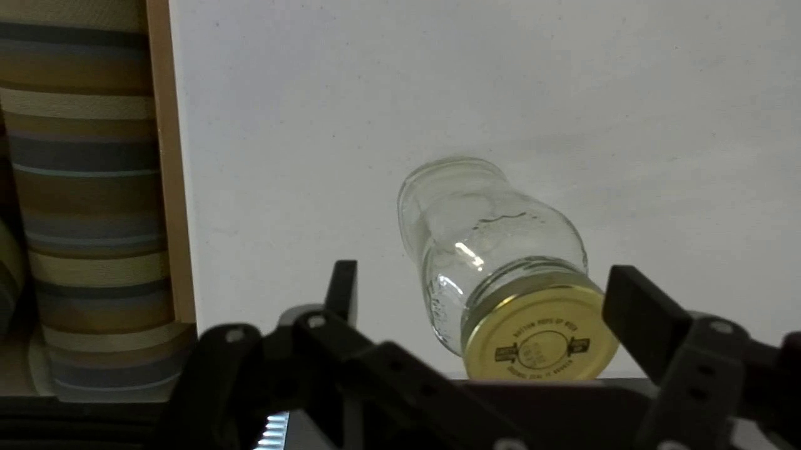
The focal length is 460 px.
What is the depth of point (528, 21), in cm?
30.8
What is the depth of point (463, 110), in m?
0.32
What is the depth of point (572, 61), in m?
0.32
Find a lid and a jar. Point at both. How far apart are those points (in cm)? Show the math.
Lid: at (538, 336), depth ≈ 18.4 cm
Jar: at (513, 297), depth ≈ 17.6 cm
Gap in the image plane ≈ 2.0 cm
Depth gap = 18.4 - 17.6 = 0.8 cm
Distance = sqrt(gap in the image plane^2 + depth gap^2) = sqrt(2.0^2 + 0.8^2) = 2.2 cm
